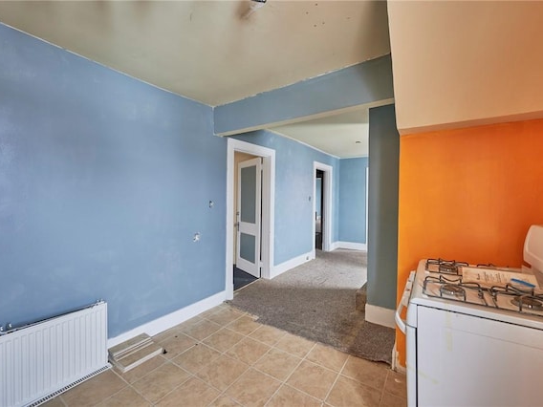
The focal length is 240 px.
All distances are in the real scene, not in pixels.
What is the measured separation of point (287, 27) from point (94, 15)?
1131 millimetres

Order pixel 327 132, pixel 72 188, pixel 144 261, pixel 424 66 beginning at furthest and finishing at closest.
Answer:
pixel 327 132 > pixel 144 261 > pixel 72 188 > pixel 424 66

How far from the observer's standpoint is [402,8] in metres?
1.10

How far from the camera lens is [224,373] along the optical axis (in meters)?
1.86

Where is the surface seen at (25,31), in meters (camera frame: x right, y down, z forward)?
(-1.58, -1.11, 1.63)

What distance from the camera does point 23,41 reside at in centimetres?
164

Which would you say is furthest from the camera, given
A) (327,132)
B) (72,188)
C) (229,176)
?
(327,132)

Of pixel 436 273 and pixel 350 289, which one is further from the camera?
pixel 350 289

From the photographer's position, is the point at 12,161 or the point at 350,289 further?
the point at 350,289

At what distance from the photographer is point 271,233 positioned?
3.95 metres

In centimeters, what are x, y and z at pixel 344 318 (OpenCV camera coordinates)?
(81, 126, 264)

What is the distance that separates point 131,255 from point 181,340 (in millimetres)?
914

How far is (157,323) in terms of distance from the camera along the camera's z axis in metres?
2.41

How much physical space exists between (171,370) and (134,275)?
86 centimetres

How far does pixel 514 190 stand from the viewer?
4.73 ft

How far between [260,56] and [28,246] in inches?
81.0

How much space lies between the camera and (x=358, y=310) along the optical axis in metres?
2.80

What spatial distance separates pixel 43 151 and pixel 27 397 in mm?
1592

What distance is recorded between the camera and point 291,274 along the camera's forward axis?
13.6 feet

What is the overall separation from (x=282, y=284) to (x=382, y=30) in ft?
10.7

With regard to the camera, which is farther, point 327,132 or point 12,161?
point 327,132

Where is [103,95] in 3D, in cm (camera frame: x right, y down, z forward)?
(-134, -87, 200)

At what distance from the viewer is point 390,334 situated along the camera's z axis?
7.54 ft
